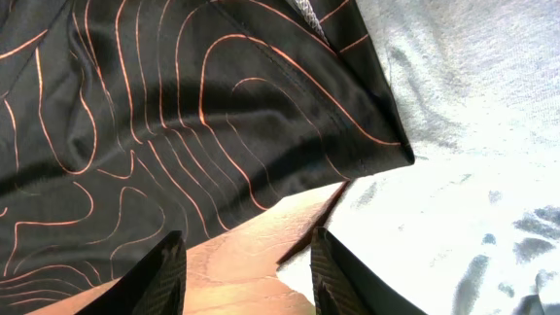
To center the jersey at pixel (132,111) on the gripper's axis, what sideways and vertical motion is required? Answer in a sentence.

Slide 5.4 centimetres to the left and 2.1 centimetres up.

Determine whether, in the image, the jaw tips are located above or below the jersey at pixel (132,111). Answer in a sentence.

The jaw tips appear below the jersey at pixel (132,111) in the image.

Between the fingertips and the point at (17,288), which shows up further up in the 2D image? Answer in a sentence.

The fingertips are further up in the 2D image.

